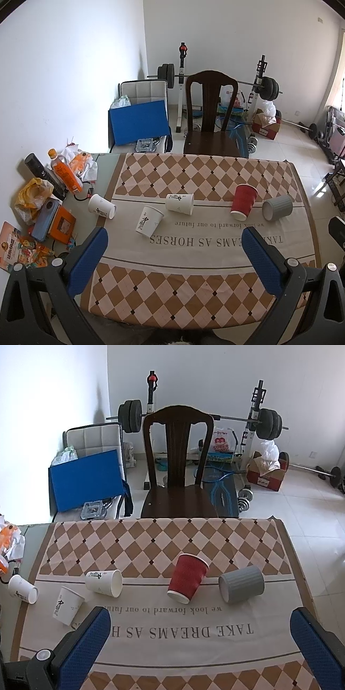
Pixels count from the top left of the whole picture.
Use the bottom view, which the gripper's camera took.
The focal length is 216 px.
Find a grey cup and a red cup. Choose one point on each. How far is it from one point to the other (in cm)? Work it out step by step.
Grey cup: at (241, 584), depth ≈ 52.8 cm
Red cup: at (187, 578), depth ≈ 53.6 cm
Difference across the image ≈ 13.6 cm
Depth difference = 53.6 − 52.8 = 0.8 cm
Distance = √(difference across the image² + depth difference²) = √(13.6² + 0.8²) = 13.6 cm
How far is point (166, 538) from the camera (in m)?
0.69
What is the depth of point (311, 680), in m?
0.44
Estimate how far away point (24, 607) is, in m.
0.48
